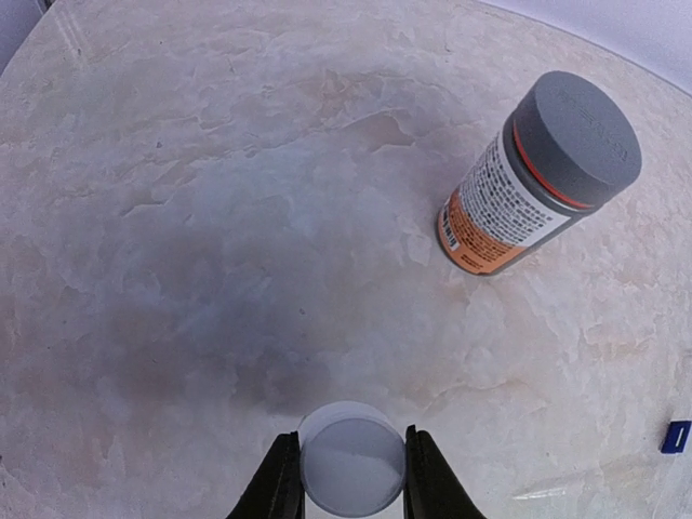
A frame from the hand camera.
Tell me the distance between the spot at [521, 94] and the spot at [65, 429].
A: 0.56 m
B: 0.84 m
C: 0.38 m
C: 0.38 m
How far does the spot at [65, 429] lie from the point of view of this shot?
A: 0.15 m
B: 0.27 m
A: 0.15 m
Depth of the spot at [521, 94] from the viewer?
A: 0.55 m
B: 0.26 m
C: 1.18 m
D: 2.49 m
B: 0.26 m
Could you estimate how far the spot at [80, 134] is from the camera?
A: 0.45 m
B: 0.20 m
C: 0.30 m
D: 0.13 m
B: 0.20 m
